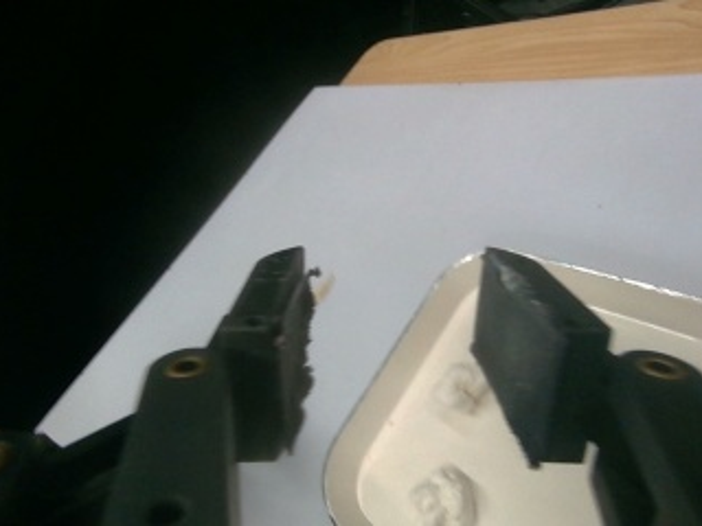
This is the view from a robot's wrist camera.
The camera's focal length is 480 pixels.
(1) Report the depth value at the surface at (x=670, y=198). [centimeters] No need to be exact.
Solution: It's about 22 cm away.
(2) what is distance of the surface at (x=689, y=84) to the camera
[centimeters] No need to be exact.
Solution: Its depth is about 25 cm.
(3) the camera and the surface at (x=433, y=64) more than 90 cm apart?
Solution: No
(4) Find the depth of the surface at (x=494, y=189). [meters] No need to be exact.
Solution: The camera is 0.29 m from the surface at (x=494, y=189).
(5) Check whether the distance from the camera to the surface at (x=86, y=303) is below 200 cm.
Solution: Yes
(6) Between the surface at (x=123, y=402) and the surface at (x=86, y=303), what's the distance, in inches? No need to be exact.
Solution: Roughly 23 in.
